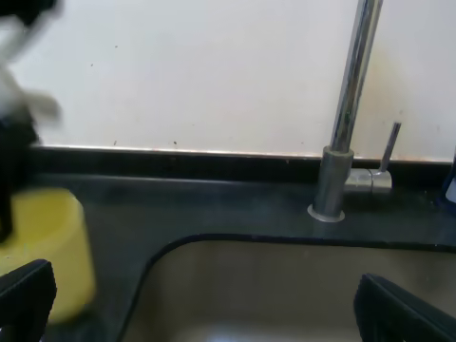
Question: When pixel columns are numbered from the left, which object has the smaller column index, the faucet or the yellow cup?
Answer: the yellow cup

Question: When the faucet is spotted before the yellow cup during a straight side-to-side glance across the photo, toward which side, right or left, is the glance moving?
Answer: left

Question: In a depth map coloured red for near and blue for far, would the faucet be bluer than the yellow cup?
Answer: yes

